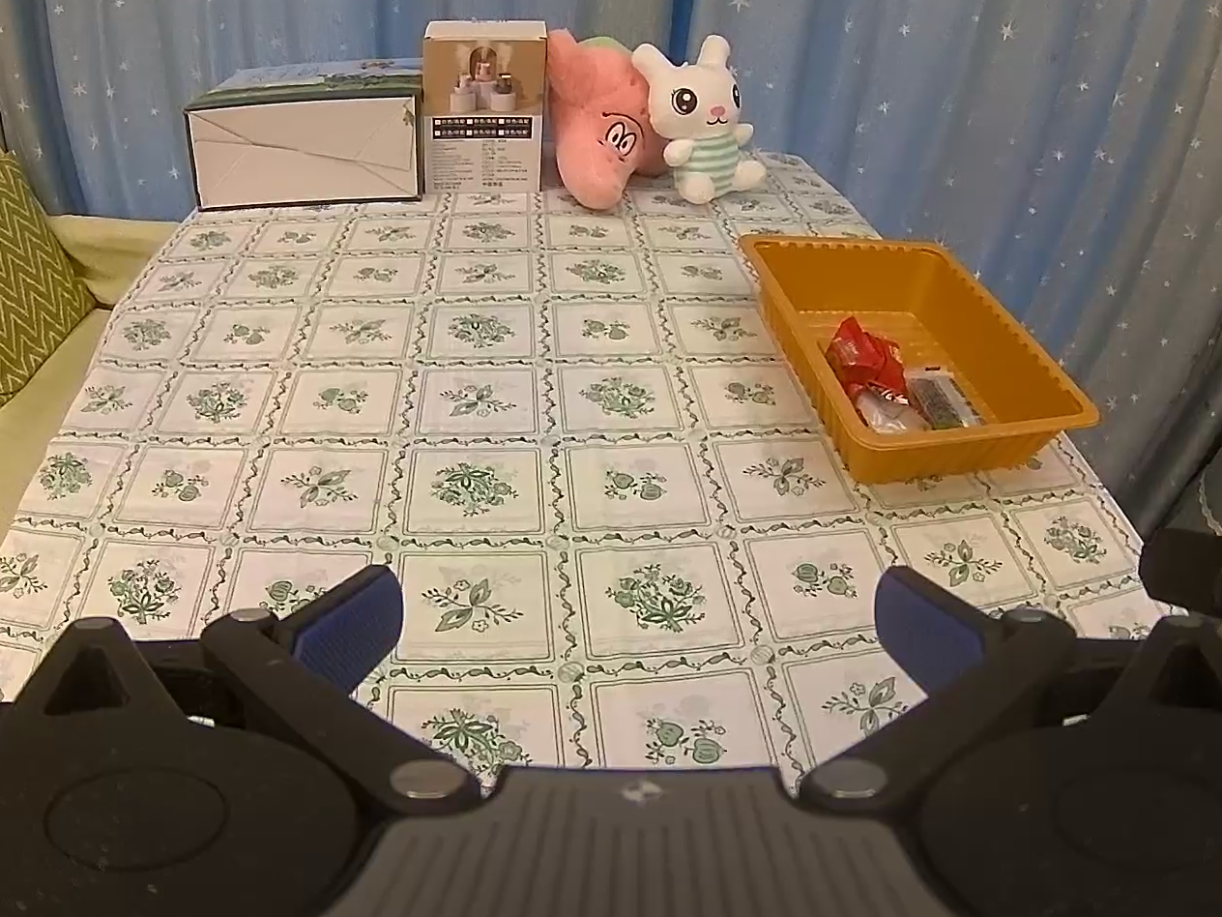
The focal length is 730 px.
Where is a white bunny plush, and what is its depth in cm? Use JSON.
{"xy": [693, 102], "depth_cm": 73.5}
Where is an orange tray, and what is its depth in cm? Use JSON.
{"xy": [908, 293], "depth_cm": 64.9}
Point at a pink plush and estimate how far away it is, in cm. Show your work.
Pixel: (601, 132)
Endpoints: (551, 124), (648, 109)
Size in pixels = √((648 − 551)² + (124 − 109)²) = 98 px
Physical size ≈ 11.0 cm
Depth = focal length × physical size / size in pixels = 730 × 11.0 / 98 = 81.9 cm
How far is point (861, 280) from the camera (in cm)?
63.5
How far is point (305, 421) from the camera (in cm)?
46.5
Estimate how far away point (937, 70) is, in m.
0.927
